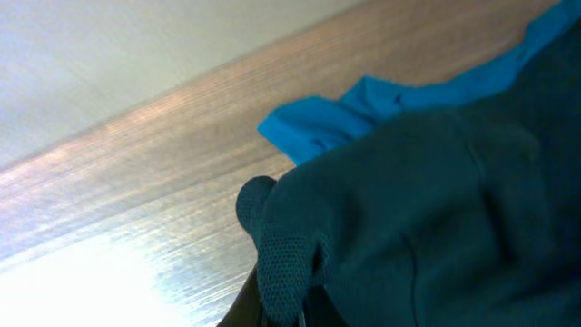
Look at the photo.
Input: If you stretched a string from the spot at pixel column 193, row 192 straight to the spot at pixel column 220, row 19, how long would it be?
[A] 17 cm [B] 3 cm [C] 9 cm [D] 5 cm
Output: [A]
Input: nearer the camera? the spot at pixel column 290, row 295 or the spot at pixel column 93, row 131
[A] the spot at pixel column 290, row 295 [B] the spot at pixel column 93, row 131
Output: [A]
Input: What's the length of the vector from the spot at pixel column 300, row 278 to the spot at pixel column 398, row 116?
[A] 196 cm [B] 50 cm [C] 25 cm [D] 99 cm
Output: [C]
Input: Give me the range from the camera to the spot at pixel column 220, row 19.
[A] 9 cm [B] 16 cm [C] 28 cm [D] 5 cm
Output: [C]
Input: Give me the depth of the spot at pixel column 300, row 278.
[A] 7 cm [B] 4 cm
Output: [A]
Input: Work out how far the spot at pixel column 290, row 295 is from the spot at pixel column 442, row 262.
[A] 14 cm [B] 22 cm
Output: [B]
